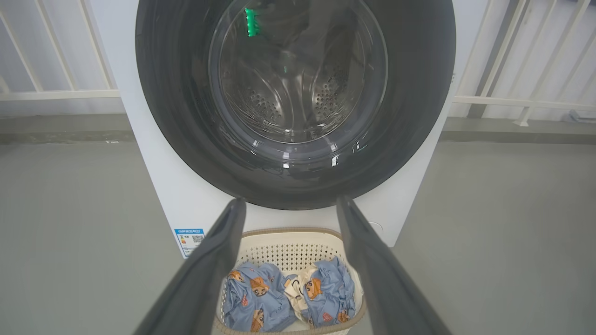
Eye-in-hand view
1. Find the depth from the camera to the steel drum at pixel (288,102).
Roughly 446 millimetres.
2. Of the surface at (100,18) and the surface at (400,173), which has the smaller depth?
It's the surface at (100,18).
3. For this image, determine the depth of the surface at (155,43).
That's 308 millimetres.
